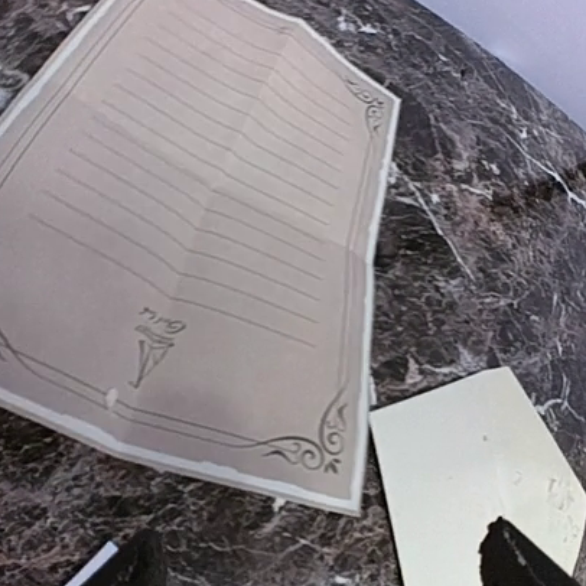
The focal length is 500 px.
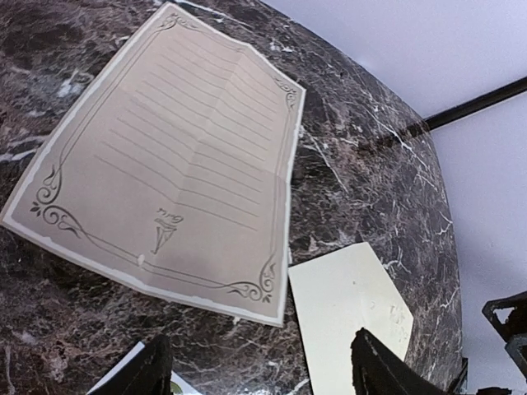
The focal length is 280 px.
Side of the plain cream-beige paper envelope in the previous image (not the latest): right.
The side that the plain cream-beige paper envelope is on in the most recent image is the right.
